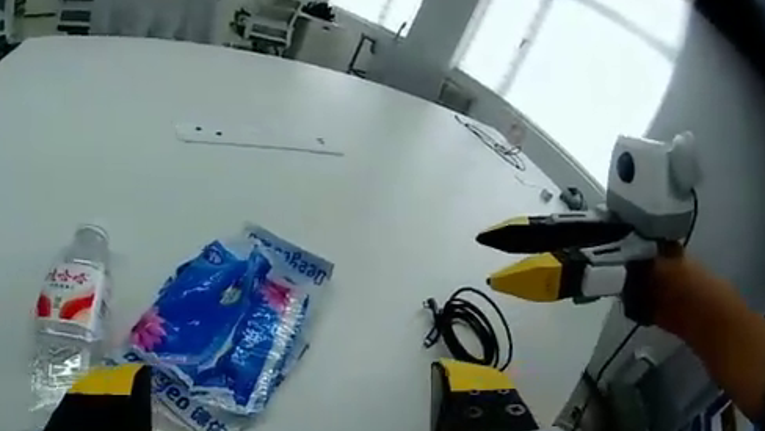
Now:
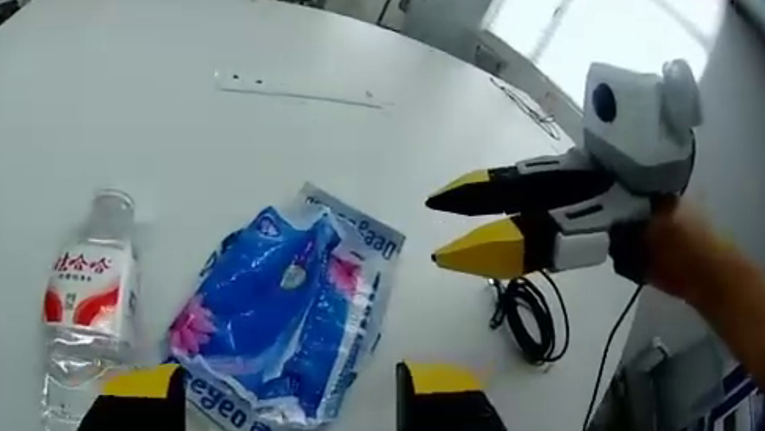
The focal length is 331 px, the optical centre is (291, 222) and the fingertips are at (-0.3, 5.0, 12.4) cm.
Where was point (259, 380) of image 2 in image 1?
[196, 368]
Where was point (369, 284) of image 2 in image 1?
[299, 304]
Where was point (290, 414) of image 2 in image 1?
[223, 401]
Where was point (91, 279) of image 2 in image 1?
[74, 288]
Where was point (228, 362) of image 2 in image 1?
[175, 358]
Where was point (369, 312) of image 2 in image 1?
[298, 326]
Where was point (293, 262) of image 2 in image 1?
[232, 284]
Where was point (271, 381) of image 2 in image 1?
[207, 371]
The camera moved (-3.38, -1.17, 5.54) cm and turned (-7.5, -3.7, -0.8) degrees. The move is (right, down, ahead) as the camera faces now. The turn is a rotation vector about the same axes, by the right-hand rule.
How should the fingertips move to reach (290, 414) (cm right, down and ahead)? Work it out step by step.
Match in image 1: (223, 401)
Lens distortion: significant, but it mostly cancels in the depth
Without the rotation = (223, 401) rotated by (7.5, 3.7, 0.8) degrees = (246, 346)
Parallax in y = 346 - 414 = -68 px
Pixels from centre = 346 - 222 = 124 px
Depth = (focal length * move down - pixels from centre * move ahead) / parallax = (331 * (-1.17) - 124 * 5.54) / (-68) = (-387.27 - 686.96) / (-68) = -1074.23 / (-68) = 15.8 cm
Right of the camera: about 0.0 cm
Down from the camera: about 10.5 cm
From the fingertips = (right, down, depth) - fingertips = (0.0, 10.5, 15.8) - (-0.3, 5.0, 12.4) = (0.3, 5.5, 3.4) cm
Is that point where the fingertips would close? no
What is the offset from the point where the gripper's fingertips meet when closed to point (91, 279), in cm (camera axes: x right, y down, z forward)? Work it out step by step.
Match in image 1: (74, 288)
Lens distortion: too large to triangulate
Estimated depth: about 14.4 cm
Right of the camera: about -10.1 cm
Down from the camera: about 2.9 cm
From the fingertips = (right, down, depth) - fingertips = (-10.1, 2.9, 14.4) - (-0.3, 5.0, 12.4) = (-9.8, -2.1, 2.0) cm
Is that point where the fingertips would close? no
